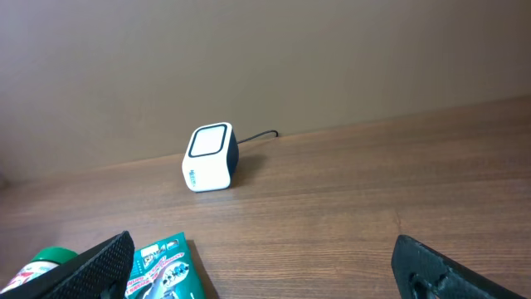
- In the end effector frame, what up/down move lines me up with the small jar? Round it.
- About 0.19 meters down.
- Straight-line distance, gripper fingertips to the white barcode scanner? Round it.
- Estimated at 0.41 meters.
- From the wrist camera view, is the small jar on the gripper's left side?
- Yes.
- find the forward offset of the small jar from the fingertips along the gripper's axis
Round it.
- 0.18 meters or so.
